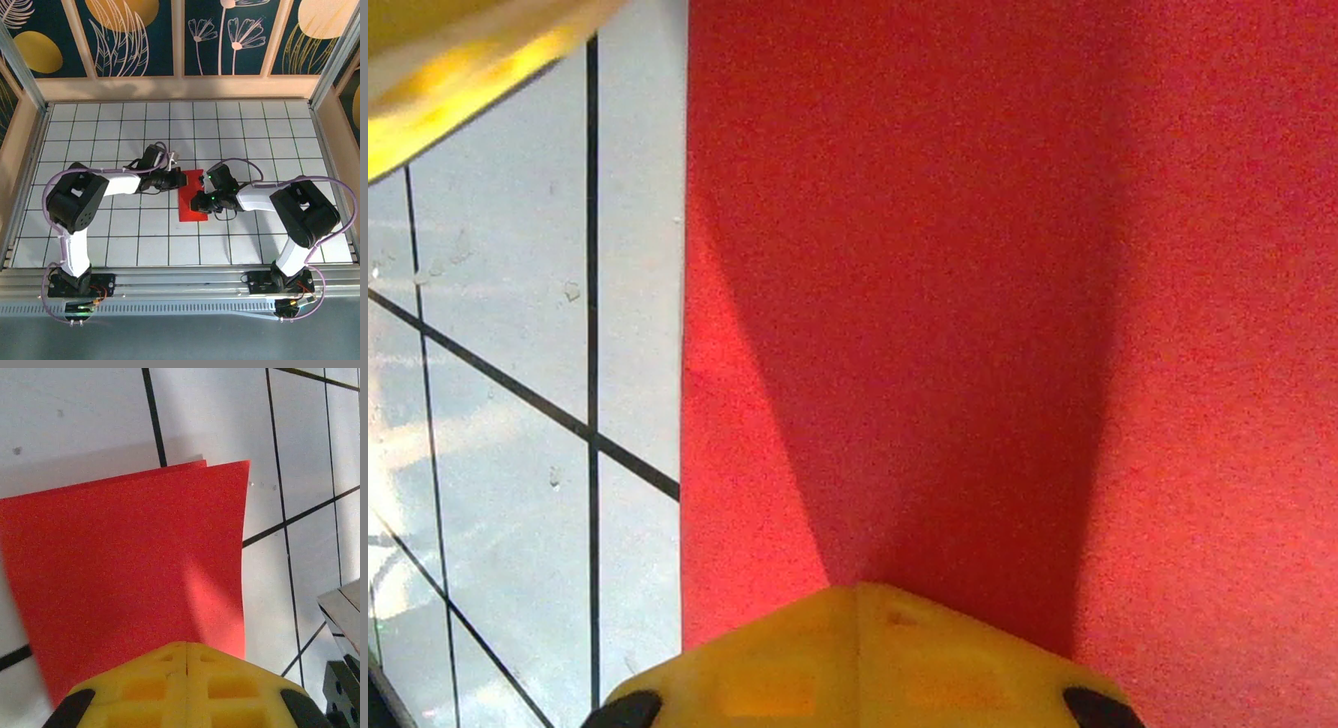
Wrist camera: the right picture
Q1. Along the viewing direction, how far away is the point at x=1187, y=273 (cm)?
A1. 6 centimetres

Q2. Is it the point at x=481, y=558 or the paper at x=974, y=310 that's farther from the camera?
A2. the point at x=481, y=558

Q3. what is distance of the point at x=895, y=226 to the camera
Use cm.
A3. 8 centimetres

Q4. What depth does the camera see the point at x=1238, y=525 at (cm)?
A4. 6 centimetres

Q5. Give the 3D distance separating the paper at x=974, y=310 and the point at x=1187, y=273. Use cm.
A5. 2 centimetres

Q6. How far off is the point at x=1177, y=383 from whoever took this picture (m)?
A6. 0.06 metres

